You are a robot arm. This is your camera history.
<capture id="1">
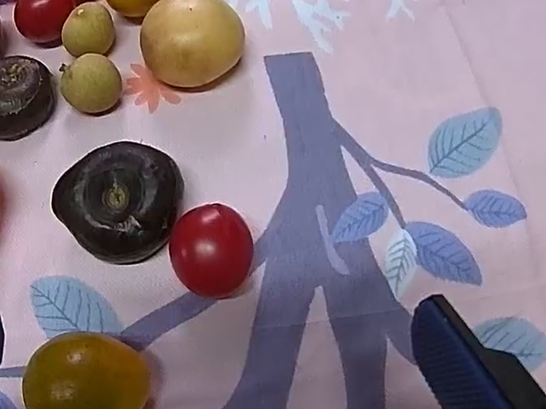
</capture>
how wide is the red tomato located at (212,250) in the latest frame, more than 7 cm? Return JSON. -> {"estimate": false}
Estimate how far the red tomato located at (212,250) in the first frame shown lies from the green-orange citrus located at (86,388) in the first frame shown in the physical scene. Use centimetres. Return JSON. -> {"estimate_cm": 6.2}
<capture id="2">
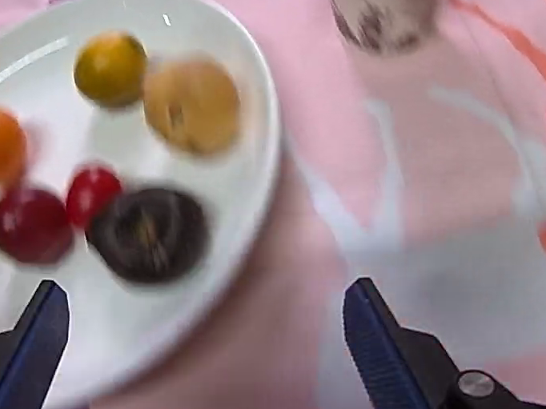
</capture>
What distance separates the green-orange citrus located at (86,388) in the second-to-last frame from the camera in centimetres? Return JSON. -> {"estimate_cm": 13.6}
